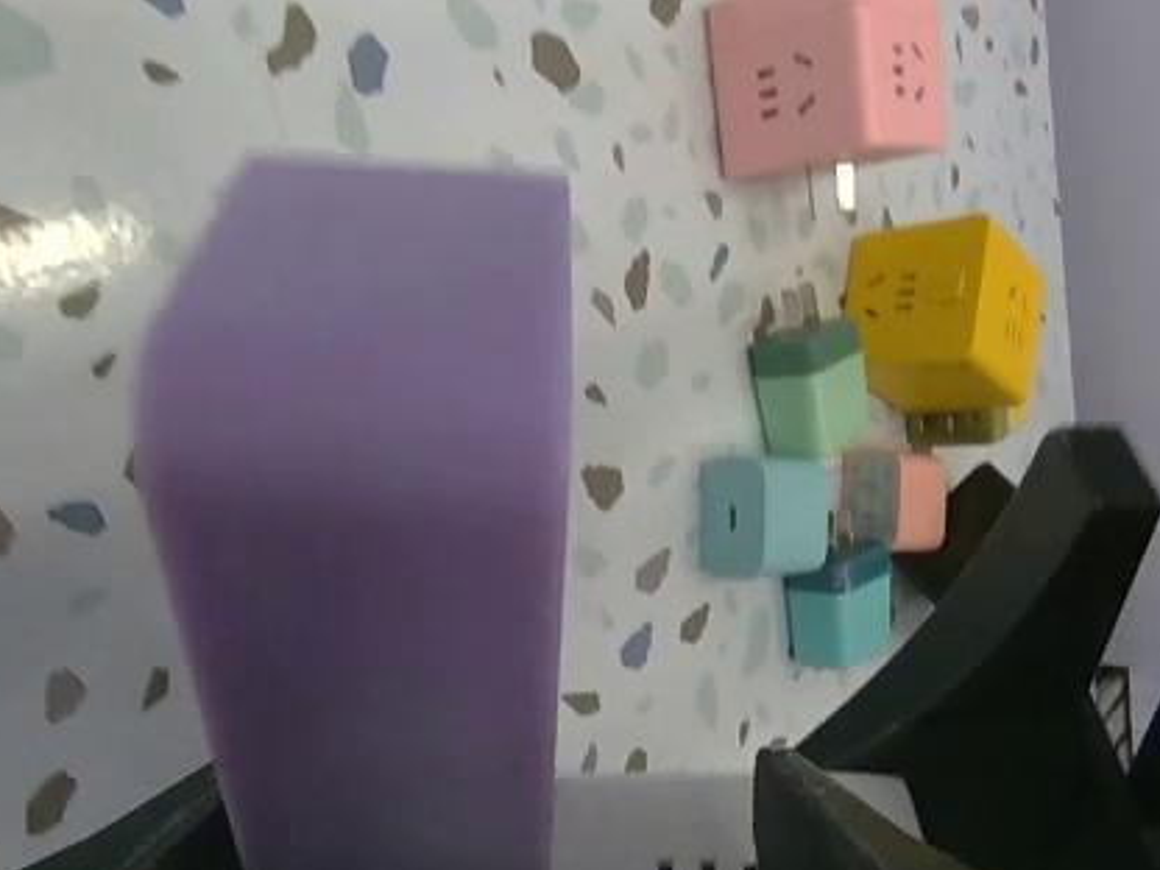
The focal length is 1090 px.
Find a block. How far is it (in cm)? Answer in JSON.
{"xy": [826, 59], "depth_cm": 34.5}
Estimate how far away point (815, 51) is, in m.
0.347
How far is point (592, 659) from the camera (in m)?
0.351
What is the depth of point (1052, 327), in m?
0.621
